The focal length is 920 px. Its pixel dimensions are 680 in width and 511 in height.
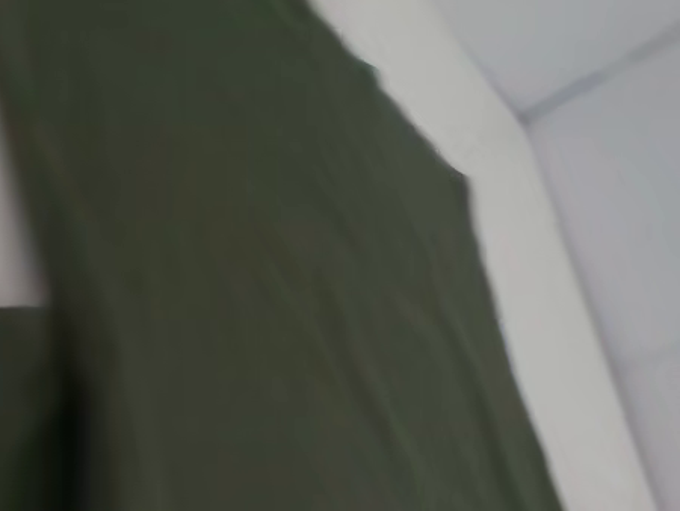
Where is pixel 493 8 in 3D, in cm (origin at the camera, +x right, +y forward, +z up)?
(17.6, 110.1, 28.5)

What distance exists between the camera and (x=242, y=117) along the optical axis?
19.40 inches

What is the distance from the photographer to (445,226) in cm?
73.1

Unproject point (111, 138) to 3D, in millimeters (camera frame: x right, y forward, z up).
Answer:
(-92, 369, 47)

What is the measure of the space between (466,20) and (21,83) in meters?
0.849

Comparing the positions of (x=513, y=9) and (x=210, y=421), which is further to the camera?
(x=513, y=9)

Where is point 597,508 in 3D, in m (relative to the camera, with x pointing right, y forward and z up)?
(0.209, 0.759, -0.206)

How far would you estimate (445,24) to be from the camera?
109.5 centimetres

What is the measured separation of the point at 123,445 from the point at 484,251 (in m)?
0.574

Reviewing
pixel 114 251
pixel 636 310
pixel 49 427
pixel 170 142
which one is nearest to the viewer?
pixel 49 427

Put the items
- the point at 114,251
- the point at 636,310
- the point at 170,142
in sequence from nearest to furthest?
the point at 114,251 < the point at 170,142 < the point at 636,310

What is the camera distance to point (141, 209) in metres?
0.364

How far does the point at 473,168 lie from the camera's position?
0.916 meters

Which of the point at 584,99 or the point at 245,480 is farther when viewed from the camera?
the point at 584,99

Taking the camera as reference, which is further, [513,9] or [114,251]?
[513,9]

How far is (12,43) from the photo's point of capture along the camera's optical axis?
336mm

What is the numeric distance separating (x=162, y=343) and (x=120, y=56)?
145mm

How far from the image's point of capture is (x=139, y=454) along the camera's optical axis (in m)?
0.284

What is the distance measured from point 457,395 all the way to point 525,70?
0.704 m

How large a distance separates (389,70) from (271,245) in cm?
39.0

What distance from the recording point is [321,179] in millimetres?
550

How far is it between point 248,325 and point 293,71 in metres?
0.243

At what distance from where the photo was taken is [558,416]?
2.561ft
